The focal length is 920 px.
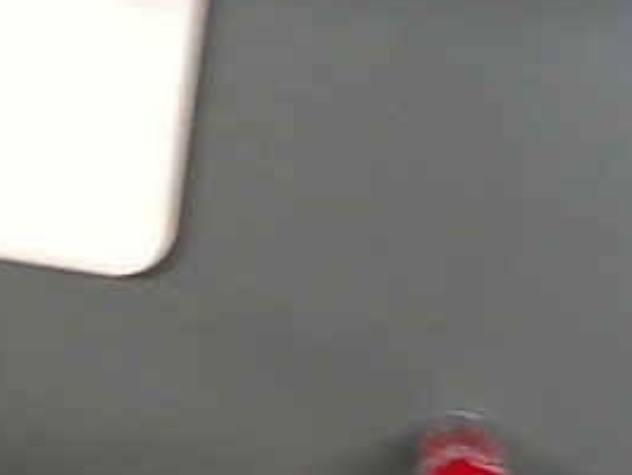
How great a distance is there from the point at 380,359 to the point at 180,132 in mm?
203

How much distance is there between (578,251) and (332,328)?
171 mm

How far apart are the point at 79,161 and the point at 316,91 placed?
166mm

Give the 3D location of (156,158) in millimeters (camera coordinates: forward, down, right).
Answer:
(627, -52, -107)

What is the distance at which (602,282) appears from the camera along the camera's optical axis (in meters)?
0.60

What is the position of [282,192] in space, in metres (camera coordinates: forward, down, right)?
(0.622, -0.029, -0.022)

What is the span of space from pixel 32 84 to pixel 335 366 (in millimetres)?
278

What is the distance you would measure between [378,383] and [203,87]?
23.0cm

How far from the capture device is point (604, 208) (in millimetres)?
604

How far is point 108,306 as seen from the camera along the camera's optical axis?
0.64 metres

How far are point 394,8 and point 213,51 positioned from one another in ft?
0.40

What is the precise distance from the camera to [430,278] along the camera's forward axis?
0.62 meters

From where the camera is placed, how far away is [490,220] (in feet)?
2.00

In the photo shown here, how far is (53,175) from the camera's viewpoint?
0.63m

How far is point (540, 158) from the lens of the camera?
1.989 feet

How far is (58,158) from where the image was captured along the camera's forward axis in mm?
633

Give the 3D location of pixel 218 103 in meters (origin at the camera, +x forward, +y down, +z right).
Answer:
(0.623, -0.088, -0.065)

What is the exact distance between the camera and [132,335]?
2.083 ft
